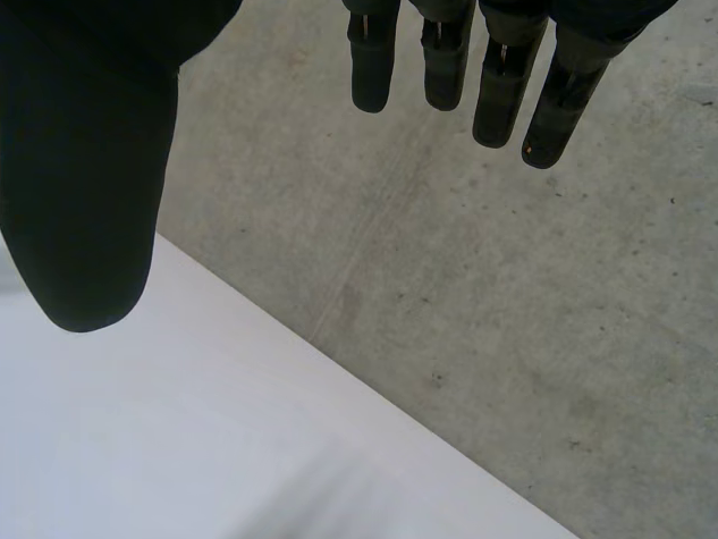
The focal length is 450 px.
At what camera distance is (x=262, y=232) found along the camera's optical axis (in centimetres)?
78.2

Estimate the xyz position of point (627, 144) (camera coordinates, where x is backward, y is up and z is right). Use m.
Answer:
(-0.571, 0.161, 0.345)

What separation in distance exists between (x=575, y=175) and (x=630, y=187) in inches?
2.63

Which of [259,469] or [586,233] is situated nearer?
[259,469]

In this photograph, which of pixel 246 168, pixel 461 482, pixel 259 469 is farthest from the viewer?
pixel 246 168

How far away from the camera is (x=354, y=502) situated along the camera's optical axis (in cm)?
46.4

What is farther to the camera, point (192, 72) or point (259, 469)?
point (192, 72)

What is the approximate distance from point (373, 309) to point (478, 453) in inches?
10.34

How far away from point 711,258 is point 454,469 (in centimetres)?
42.0

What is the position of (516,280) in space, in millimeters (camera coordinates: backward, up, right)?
(-629, -16, 221)

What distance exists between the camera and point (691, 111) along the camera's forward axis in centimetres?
54.4

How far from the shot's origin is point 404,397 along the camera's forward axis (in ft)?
2.287

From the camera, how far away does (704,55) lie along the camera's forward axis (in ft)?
1.760

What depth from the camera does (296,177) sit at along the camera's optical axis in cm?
75.3

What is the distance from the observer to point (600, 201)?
1.921ft

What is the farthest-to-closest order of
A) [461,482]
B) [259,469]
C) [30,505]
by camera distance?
[461,482]
[259,469]
[30,505]

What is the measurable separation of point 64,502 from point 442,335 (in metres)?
0.494

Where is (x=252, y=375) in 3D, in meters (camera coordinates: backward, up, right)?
(-0.578, -0.136, -0.138)

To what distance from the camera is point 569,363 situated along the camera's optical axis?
60.8cm

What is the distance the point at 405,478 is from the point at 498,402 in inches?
7.45

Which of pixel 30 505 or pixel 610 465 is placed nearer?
pixel 30 505

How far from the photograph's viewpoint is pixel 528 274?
0.623m

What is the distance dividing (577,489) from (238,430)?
1.537 ft
